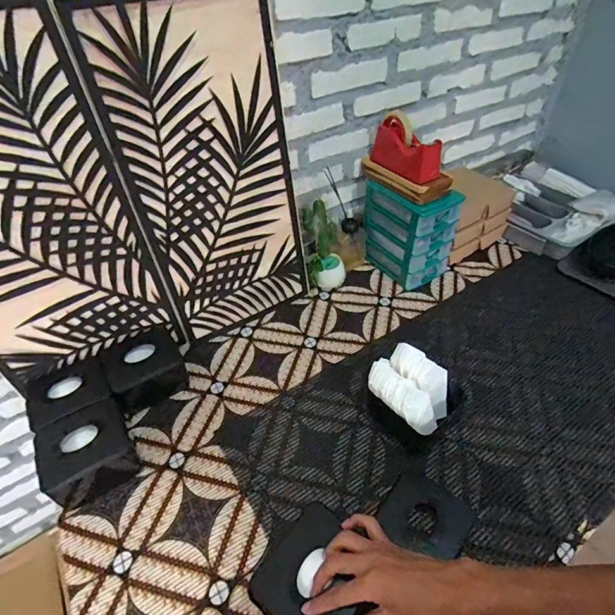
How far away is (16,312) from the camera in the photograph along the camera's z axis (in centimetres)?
63.1

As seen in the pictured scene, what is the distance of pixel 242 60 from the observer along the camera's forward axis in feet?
2.052

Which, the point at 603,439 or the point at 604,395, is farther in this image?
the point at 604,395

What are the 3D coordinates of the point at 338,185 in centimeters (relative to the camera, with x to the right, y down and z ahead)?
(7.2, -28.9, 91.7)

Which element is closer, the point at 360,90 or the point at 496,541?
the point at 496,541

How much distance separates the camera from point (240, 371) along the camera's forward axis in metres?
0.788

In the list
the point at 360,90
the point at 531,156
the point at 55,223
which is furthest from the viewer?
the point at 531,156

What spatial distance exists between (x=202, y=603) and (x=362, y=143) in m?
0.895

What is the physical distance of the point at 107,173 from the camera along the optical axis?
604mm

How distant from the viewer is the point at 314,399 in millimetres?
729

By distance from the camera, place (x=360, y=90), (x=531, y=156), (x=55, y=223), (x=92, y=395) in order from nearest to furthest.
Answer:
(x=55, y=223)
(x=92, y=395)
(x=360, y=90)
(x=531, y=156)

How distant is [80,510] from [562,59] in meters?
1.466

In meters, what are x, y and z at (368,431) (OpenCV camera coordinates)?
(0.105, 0.213, 0.666)

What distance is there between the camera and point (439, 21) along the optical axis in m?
0.794

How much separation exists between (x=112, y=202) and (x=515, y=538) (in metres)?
0.785

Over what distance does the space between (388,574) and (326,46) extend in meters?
0.815

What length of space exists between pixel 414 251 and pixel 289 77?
43.0 centimetres

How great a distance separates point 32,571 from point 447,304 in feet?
4.165

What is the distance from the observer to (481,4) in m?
0.817

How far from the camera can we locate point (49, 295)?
64.6 centimetres

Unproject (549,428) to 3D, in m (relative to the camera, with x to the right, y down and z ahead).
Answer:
(0.410, 0.205, 0.658)

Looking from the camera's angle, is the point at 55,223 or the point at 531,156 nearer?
the point at 55,223

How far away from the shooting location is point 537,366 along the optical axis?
0.754m
